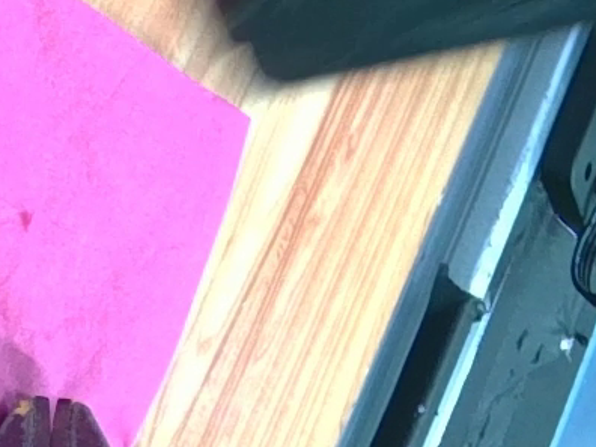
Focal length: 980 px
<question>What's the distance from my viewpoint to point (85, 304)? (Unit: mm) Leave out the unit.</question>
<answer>154</answer>
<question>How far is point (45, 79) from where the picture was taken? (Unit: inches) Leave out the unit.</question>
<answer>5.5</answer>
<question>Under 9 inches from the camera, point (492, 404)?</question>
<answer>no</answer>
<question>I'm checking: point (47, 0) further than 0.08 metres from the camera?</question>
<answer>yes</answer>
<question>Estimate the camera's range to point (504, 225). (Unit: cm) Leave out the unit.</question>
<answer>32.0</answer>
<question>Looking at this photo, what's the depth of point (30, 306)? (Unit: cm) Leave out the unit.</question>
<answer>14.3</answer>
